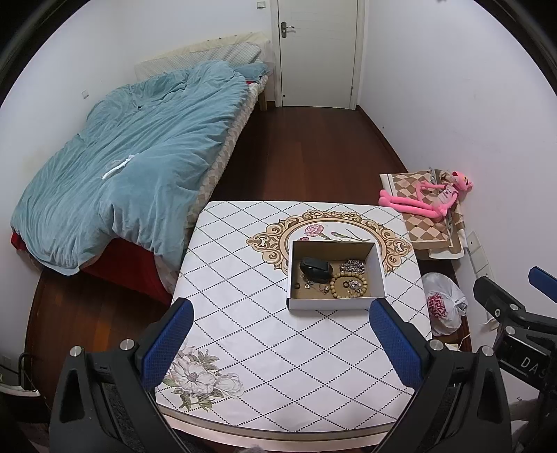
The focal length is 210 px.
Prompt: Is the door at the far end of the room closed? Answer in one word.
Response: Yes

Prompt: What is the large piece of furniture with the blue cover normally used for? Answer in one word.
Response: Sleeping

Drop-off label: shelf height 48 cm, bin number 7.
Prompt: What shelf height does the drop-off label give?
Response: The label gives a shelf height of 48 cm.

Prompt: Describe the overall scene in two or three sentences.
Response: A small room with white walls and a dark wood floor has a bed on the left and a closed door at the far end. In the middle is a white surface with a diamond pattern and floral designs, holding an open box with a dark item and some beads. Black robotic arms or grippers reach in from the bottom and right edges.

Prompt: I'd like the distance from the camera to the pink plush toy located at (448, 197). Report lengths in mm.
Response: 718 mm

Prompt: Let's figure out how wide the object located at (315, 269) is. Report lengths in mm.
Response: 65 mm

